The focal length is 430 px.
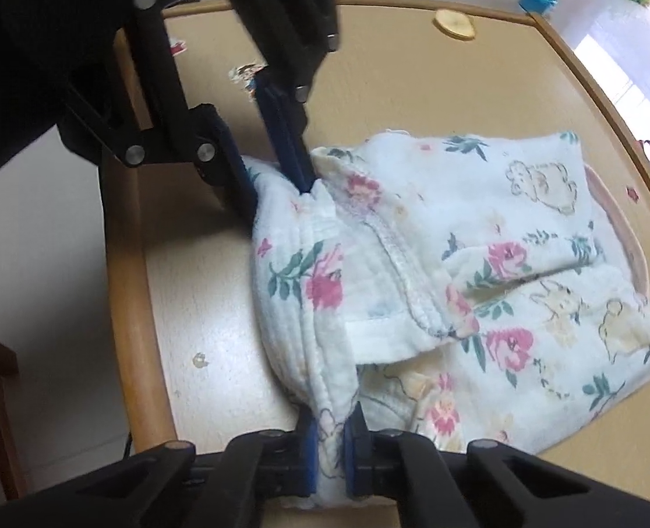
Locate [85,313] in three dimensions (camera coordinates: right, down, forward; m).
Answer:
(-0.424, 0.077, 0.682)

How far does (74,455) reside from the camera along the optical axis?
0.576 metres

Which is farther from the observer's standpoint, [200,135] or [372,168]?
[372,168]

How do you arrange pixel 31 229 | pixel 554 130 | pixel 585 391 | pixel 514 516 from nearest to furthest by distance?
pixel 514 516 → pixel 585 391 → pixel 554 130 → pixel 31 229

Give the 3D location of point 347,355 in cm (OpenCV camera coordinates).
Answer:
(0.7, 2.8, 13.1)

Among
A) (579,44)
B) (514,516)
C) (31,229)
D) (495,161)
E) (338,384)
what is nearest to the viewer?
(514,516)

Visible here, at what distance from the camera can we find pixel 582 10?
149.5 cm

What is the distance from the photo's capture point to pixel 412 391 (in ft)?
0.461

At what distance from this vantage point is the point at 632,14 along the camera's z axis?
172.2 centimetres

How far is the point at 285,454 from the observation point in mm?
99

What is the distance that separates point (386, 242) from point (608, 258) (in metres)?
0.146

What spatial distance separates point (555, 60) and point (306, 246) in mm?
335

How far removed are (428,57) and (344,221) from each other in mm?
195

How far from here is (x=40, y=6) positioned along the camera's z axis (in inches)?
3.58

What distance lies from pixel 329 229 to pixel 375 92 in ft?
0.464

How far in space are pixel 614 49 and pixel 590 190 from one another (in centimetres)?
181.8

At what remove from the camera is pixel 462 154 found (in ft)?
0.646

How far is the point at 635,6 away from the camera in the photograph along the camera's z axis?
183.0cm

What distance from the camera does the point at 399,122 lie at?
9.92 inches

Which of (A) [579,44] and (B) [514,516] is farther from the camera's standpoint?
(A) [579,44]

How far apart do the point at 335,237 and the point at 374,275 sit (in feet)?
0.068

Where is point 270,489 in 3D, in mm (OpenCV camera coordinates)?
(-13, 52, 90)

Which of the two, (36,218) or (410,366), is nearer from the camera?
(410,366)
